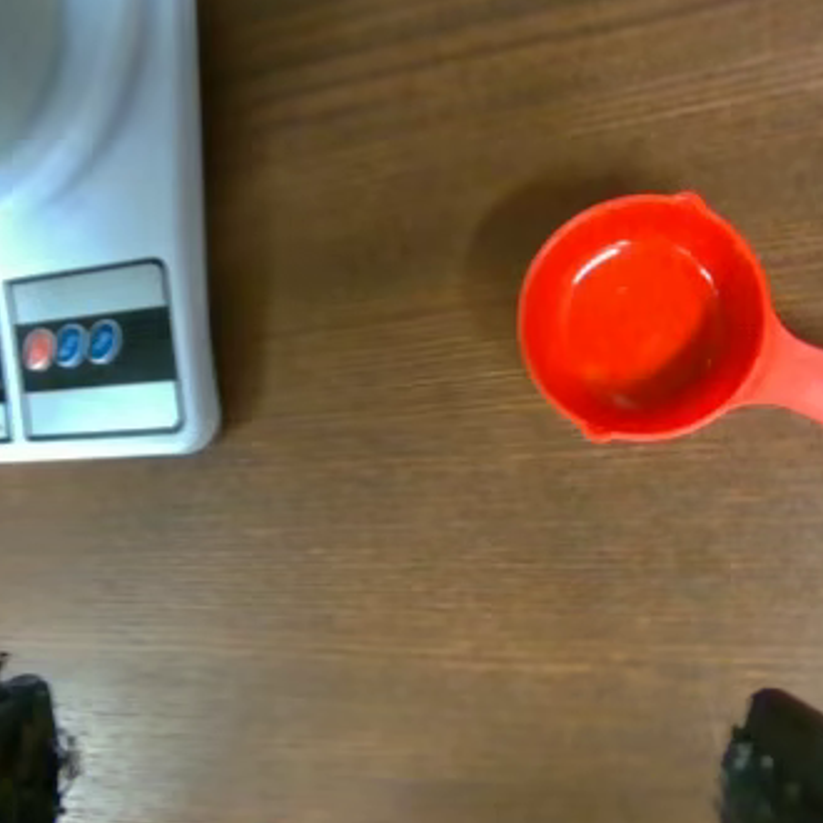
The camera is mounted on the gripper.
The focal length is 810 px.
### Seen from the camera, to align the gripper with the red plastic scoop seen at x=657, y=342, should I move the gripper left or right?
right

### If the red plastic scoop seen at x=657, y=342 were removed, would the number of items to the right of the gripper, from the camera's view, go down?
yes

### If the image centre were the origin and the x-axis pointed right, would the scale seen at x=26, y=258's x value be negative or positive?
negative

